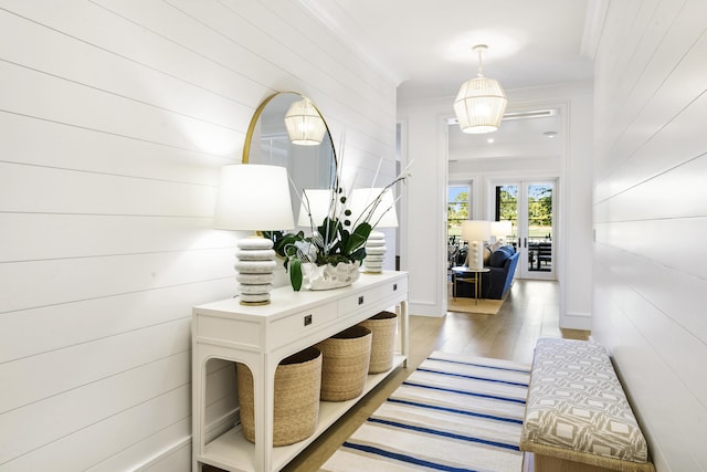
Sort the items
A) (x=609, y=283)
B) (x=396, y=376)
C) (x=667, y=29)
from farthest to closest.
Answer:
1. (x=396, y=376)
2. (x=609, y=283)
3. (x=667, y=29)

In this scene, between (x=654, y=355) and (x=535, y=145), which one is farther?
(x=535, y=145)

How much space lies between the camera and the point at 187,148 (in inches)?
77.8

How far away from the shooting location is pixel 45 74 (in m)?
1.42

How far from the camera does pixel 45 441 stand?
1.43 metres

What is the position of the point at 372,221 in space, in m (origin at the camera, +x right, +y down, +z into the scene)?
(0.14, -0.11, 3.37)

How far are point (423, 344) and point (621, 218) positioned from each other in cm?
227

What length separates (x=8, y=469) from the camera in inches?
52.4

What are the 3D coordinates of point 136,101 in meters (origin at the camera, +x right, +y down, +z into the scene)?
(-0.83, -0.51, 1.72)

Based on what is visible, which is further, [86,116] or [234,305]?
[234,305]

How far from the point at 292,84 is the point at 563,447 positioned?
2.31 m

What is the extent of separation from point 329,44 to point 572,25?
1.80 meters

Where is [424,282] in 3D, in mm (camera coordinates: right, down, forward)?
(826, 538, 5246)

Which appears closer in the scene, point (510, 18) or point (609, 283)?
point (609, 283)

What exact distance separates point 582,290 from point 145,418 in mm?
4299

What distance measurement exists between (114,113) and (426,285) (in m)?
4.12

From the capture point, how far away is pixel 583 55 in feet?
12.7

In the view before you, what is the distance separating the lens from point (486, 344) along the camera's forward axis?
4.05 metres

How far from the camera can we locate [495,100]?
3512 millimetres

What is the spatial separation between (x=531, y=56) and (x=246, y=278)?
3.31m

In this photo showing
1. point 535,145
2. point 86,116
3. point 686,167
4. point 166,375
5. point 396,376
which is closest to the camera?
point 686,167

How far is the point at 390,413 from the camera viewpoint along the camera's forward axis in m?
2.55

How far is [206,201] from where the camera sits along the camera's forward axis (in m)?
2.08
